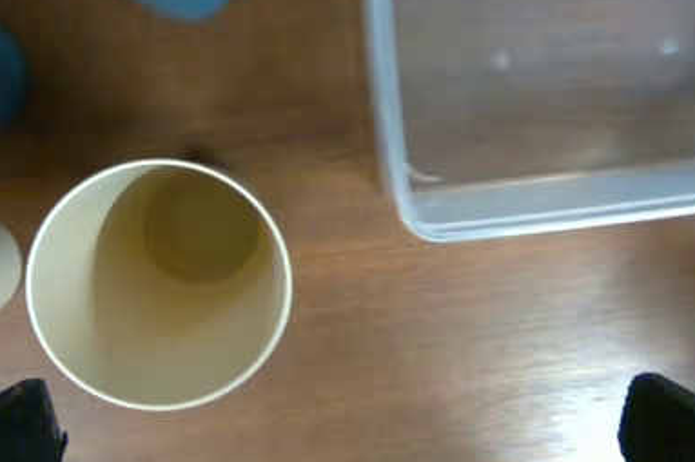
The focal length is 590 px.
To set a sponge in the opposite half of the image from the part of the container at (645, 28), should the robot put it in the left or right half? left
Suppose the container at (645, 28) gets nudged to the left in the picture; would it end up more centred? yes
